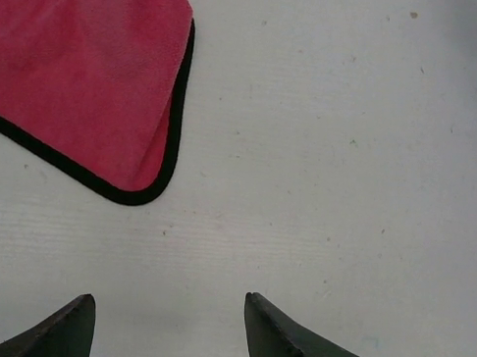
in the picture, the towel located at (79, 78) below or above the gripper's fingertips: above
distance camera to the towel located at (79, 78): 260 mm
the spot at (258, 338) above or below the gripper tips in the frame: below
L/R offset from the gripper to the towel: 67 mm left
